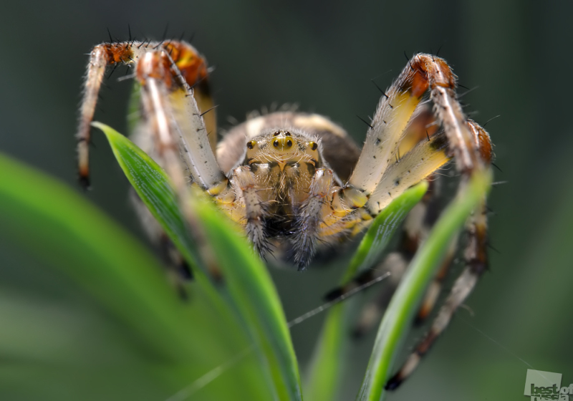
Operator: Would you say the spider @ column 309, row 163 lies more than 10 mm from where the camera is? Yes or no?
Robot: Yes.
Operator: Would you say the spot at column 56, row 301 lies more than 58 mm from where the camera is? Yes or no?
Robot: No.
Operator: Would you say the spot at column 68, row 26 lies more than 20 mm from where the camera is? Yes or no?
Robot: Yes.
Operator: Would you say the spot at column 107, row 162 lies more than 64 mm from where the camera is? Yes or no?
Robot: No.
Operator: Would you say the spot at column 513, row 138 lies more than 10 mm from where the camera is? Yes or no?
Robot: Yes.
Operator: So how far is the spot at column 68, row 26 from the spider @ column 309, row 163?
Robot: approx 1.4 cm
